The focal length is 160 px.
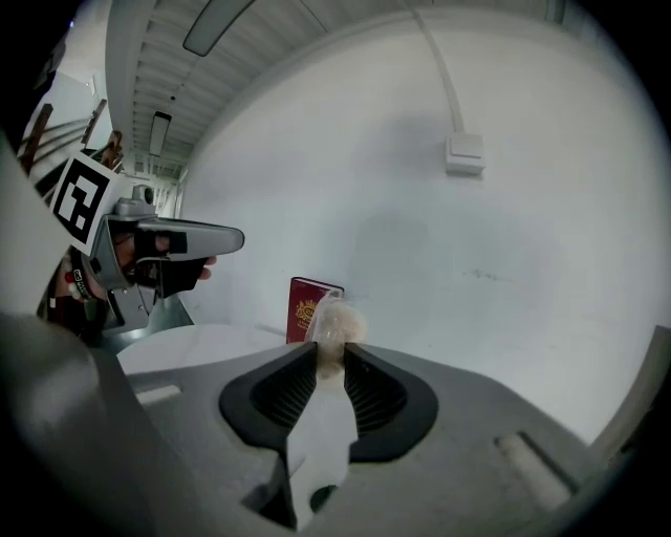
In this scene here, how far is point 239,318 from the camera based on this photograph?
29.38 inches

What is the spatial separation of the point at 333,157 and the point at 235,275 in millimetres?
703

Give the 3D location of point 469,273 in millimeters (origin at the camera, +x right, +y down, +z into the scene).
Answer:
(293, 17, 277)

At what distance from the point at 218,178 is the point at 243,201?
0.512 metres

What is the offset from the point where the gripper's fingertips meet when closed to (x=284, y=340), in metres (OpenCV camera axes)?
(-0.153, 0.199, 0.382)

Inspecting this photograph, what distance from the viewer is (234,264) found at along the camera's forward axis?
74.1 cm

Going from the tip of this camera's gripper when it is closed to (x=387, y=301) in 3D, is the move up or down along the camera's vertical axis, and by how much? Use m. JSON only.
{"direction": "down", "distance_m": 0.037}

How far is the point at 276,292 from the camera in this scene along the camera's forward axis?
0.577 m

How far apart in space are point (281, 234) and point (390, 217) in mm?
377

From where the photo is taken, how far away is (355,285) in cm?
41.4

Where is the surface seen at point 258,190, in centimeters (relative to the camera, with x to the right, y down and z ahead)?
(-33.0, -33.3, 62.8)

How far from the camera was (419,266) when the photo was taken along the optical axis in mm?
332

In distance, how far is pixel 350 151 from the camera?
1.318 ft

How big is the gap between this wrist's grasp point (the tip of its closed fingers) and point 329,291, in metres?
0.281

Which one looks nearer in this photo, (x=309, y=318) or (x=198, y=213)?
(x=309, y=318)

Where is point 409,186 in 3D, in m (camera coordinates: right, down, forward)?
(0.183, -0.188, 0.332)

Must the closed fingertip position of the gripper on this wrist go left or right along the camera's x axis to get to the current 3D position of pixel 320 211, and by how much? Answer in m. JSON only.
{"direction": "left", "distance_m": 0.030}

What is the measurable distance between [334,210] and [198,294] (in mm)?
1441

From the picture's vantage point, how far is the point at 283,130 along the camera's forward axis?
21.60 inches

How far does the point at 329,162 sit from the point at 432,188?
0.308 meters

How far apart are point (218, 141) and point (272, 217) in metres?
1.257

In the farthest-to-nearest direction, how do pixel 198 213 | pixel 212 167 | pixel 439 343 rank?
1. pixel 198 213
2. pixel 212 167
3. pixel 439 343

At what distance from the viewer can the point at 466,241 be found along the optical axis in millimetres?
278

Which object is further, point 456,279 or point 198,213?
point 198,213

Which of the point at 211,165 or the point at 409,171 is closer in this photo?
the point at 409,171

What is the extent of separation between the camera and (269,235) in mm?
585

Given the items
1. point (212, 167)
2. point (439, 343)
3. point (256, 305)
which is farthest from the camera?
point (212, 167)
